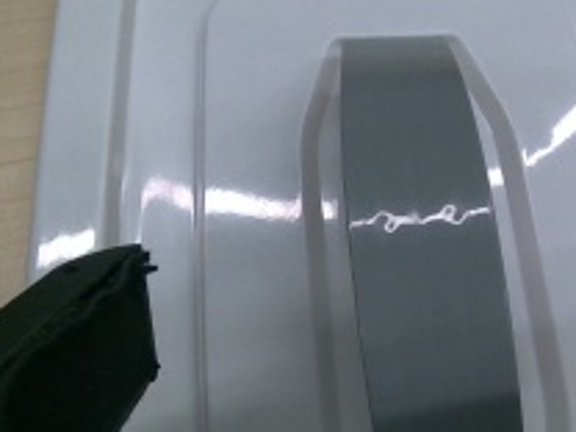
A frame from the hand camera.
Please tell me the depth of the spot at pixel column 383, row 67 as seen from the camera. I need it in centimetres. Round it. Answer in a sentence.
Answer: The distance from the camera to the spot at pixel column 383, row 67 is 12 centimetres.
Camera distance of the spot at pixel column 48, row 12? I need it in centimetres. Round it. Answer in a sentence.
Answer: Seen from the camera, the spot at pixel column 48, row 12 lies at a depth of 17 centimetres.
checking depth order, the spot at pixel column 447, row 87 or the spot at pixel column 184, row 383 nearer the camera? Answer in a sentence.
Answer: In the depth comparison of the spot at pixel column 447, row 87 and the spot at pixel column 184, row 383, the closer one is the spot at pixel column 447, row 87.
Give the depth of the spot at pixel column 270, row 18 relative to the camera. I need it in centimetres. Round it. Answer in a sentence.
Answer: From where the picture was taken, the spot at pixel column 270, row 18 is about 17 centimetres away.
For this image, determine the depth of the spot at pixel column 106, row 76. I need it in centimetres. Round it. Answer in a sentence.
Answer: The spot at pixel column 106, row 76 is at a depth of 16 centimetres.
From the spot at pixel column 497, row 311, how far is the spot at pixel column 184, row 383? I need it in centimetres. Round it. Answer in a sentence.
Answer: The spot at pixel column 184, row 383 lies at a distance from the spot at pixel column 497, row 311 of about 8 centimetres.
